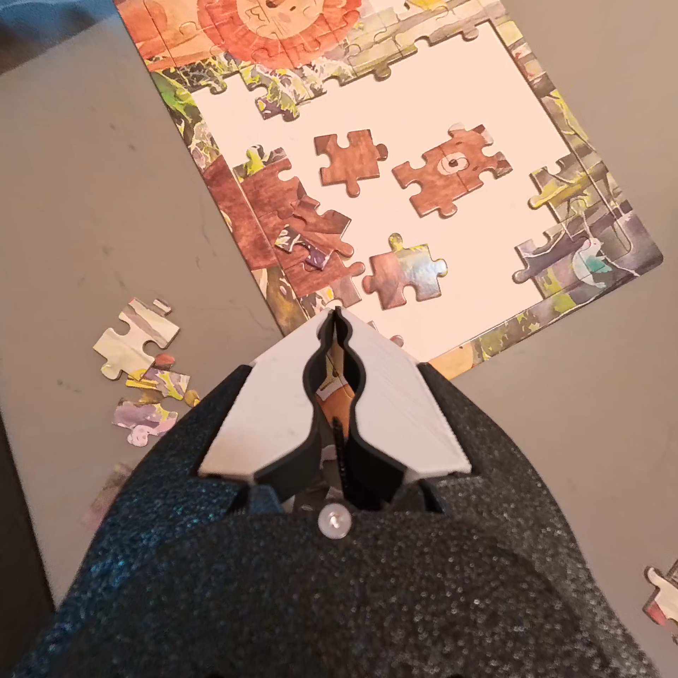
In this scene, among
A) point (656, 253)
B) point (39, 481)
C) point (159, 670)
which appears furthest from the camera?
point (656, 253)

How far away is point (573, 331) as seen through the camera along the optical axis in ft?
0.53

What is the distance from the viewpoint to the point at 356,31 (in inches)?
6.95

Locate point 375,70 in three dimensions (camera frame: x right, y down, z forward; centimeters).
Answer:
(2.3, -16.4, 17.4)

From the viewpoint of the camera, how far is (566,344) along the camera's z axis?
162 millimetres

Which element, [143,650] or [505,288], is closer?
[143,650]

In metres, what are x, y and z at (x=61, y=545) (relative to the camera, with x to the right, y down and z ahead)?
(-0.138, 0.103, 0.142)

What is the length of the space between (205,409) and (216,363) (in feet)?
0.27

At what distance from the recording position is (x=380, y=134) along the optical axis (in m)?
0.17

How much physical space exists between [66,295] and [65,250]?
0.083 ft

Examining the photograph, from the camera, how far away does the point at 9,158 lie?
0.16 metres

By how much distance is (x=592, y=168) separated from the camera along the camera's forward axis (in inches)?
6.80

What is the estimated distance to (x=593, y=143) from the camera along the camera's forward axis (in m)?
0.17

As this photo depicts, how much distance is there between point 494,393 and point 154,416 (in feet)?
0.60

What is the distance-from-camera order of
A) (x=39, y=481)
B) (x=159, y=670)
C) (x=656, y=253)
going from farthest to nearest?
1. (x=656, y=253)
2. (x=39, y=481)
3. (x=159, y=670)

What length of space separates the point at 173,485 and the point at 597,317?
8.48 inches

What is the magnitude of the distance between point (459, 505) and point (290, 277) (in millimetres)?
134

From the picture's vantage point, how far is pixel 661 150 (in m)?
0.17

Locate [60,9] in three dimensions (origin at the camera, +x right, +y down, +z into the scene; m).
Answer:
(-0.168, -0.198, 0.171)

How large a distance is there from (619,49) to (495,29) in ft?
0.27

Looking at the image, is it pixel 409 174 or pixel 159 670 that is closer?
pixel 159 670

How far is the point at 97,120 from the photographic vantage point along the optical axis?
0.17 metres

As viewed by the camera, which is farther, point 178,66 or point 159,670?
point 178,66
